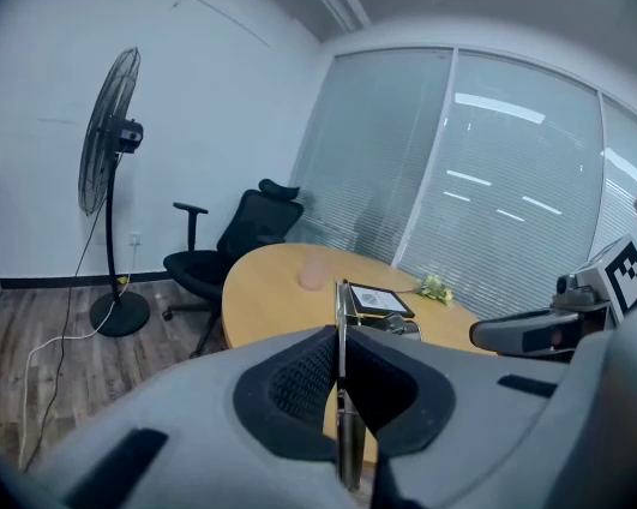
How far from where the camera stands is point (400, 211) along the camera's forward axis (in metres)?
0.996

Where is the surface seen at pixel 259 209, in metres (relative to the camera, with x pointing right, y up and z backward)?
(-0.441, 0.330, -1.294)

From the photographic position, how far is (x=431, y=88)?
752 mm

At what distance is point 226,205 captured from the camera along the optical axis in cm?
135.8

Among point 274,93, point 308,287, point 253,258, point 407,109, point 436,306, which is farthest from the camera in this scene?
point 274,93

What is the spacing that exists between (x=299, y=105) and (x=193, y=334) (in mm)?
1955

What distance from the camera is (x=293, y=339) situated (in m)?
0.096

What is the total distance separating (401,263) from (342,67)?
5.566ft

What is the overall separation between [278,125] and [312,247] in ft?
3.911

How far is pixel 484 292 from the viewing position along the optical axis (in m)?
0.736

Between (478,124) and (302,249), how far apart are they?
3.942ft

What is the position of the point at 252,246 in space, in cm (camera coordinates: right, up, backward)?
(-44.9, 4.8, -120.1)

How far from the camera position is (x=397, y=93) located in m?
0.887

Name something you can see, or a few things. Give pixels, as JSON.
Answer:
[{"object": "strip", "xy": [341, 315]}]

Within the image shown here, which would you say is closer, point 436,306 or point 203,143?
point 436,306

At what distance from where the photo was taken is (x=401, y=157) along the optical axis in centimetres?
95.2

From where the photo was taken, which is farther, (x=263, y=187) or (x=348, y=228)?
(x=263, y=187)

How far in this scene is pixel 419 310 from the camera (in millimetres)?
574
